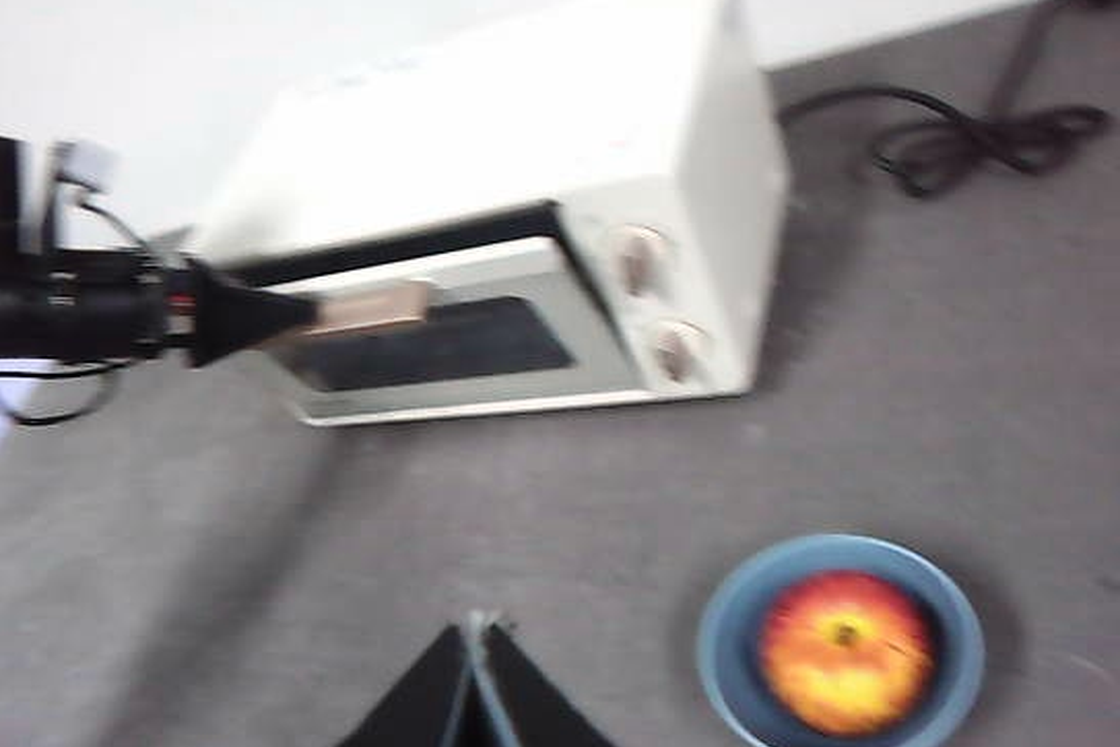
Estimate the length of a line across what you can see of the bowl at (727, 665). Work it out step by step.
Real size ~ 12.7 cm
Edges: (696, 656), (984, 656)
Size in pixels = 984 - 696 = 288 px
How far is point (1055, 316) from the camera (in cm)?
54.9
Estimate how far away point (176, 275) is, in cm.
51.6
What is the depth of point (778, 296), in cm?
65.7
